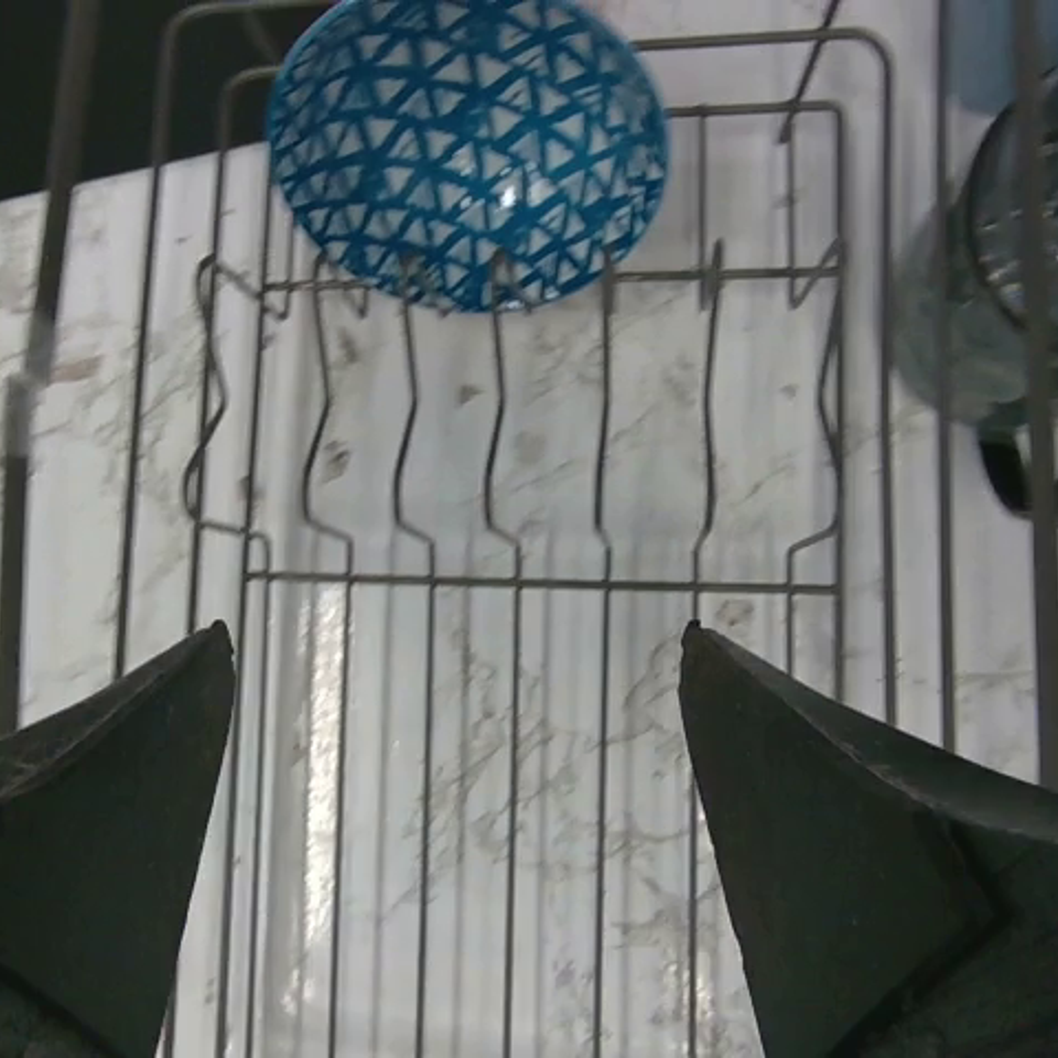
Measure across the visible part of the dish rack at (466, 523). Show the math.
True size ≈ 29.3 cm
Opposite edges: (124, 529), (895, 529)
Size in pixels = 895 − 124 = 771 px
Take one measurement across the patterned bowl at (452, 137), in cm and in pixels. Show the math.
True size ≈ 11.4 cm
Opposite edges: (272, 155), (666, 155)
Size in pixels = 666 − 272 = 394 px
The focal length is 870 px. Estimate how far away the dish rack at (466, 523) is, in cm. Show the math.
Distance from the camera = focal length × true size / size in pixels = 870 × 29.3 / 771 = 33.1 cm
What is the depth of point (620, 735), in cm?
31.0
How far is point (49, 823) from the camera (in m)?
0.084
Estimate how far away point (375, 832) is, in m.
0.321
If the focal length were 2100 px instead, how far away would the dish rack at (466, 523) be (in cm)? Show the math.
Distance from the camera = focal length × true size / size in pixels = 2100 × 29.3 / 771 = 79.8 cm
